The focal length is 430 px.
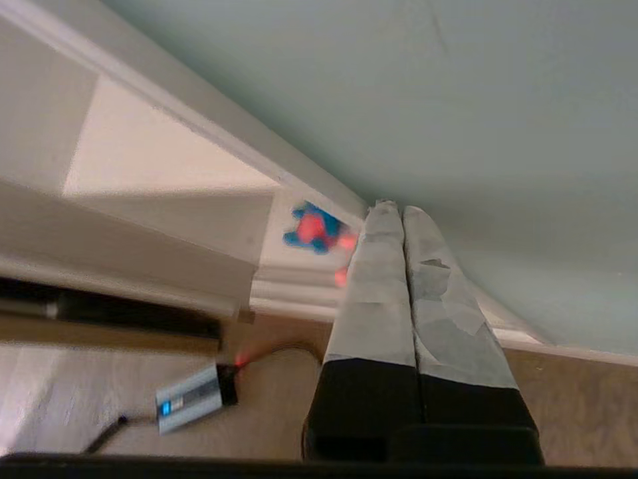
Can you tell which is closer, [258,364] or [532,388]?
[532,388]

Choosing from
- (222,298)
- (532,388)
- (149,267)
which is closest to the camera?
(532,388)

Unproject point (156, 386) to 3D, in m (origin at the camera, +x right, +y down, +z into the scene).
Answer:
(-0.440, 0.401, 1.212)

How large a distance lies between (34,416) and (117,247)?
1.076m

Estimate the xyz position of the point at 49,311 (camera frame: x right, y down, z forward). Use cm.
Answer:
(-50.7, 13.5, 85.8)

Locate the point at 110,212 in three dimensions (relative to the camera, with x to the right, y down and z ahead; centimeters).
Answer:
(-34.0, -4.4, 73.8)

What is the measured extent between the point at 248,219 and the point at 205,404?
1.488ft

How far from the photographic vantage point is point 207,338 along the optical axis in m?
1.087

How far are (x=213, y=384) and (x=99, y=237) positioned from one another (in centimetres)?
47.5

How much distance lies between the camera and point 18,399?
1.551m

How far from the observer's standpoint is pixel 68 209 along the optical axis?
693 mm

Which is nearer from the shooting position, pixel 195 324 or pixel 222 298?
pixel 222 298

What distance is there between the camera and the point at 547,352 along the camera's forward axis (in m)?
0.730

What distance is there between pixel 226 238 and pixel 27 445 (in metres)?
1.110

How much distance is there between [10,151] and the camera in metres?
0.616

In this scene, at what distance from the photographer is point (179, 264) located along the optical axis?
2.838ft

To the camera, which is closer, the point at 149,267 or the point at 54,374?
the point at 149,267

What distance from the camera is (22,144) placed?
62.6 centimetres

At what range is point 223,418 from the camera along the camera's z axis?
3.489 feet

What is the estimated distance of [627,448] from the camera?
2.081 ft

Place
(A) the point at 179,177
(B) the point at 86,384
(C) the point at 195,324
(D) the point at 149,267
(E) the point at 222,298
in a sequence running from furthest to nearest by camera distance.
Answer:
(B) the point at 86,384
(C) the point at 195,324
(E) the point at 222,298
(D) the point at 149,267
(A) the point at 179,177

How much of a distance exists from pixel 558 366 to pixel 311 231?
1.723 ft

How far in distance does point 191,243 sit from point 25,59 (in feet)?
1.288
